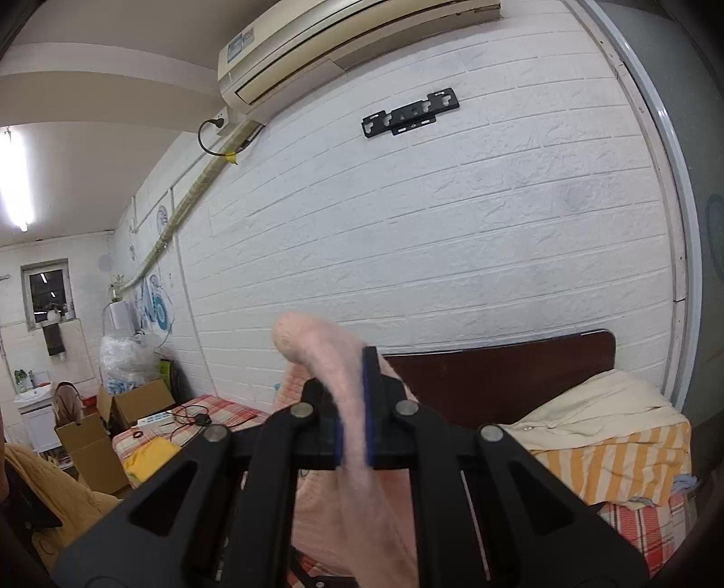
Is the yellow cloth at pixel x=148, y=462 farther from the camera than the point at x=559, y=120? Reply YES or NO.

YES

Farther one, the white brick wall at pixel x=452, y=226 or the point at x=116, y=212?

point at x=116, y=212

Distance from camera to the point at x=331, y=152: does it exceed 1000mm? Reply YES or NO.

NO

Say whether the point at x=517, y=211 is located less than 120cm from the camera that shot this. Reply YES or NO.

YES

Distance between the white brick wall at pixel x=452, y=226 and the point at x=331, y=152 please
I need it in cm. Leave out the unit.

36.5

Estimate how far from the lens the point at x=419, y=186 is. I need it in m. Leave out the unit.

0.584

